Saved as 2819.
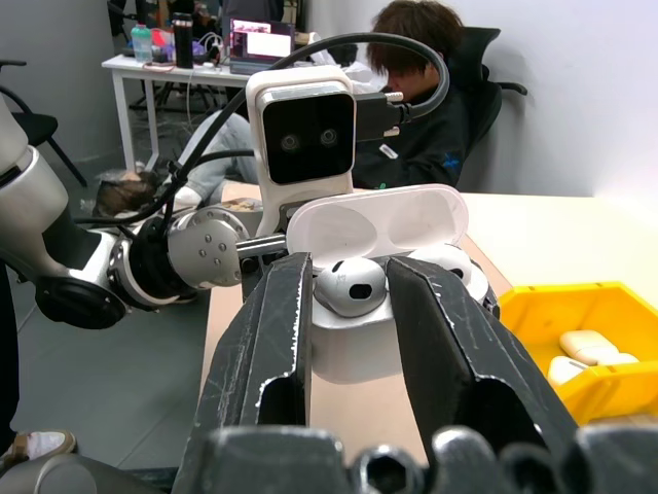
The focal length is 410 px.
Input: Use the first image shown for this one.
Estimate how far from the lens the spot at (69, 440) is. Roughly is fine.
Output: 1016mm
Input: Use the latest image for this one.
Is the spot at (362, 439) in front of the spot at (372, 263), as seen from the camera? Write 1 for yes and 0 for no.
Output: 0
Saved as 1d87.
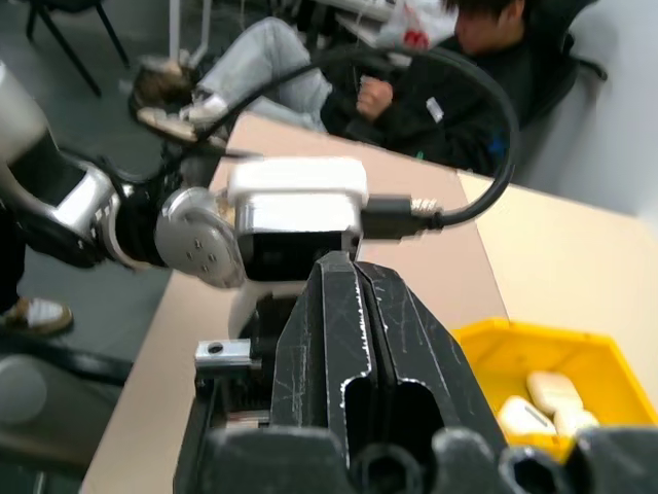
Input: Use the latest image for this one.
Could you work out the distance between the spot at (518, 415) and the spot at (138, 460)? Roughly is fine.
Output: 316mm
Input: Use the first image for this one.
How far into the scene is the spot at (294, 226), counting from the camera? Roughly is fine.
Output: 132mm
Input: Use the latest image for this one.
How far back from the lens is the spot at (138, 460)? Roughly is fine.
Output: 284mm
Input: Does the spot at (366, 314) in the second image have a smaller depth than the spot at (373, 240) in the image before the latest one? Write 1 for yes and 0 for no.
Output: 1
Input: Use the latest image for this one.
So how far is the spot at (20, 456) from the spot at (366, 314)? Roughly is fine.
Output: 499mm
